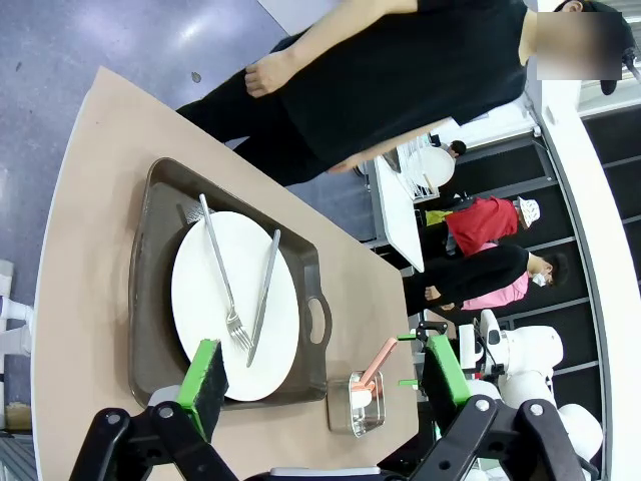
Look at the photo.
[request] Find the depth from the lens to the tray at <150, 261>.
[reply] 38.1 centimetres
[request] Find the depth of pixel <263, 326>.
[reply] 51.6 centimetres
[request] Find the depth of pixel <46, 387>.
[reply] 23.6 centimetres
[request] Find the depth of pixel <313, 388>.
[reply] 59.8 centimetres
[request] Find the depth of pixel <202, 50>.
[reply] 189.1 centimetres
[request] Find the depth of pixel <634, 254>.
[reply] 261.4 centimetres
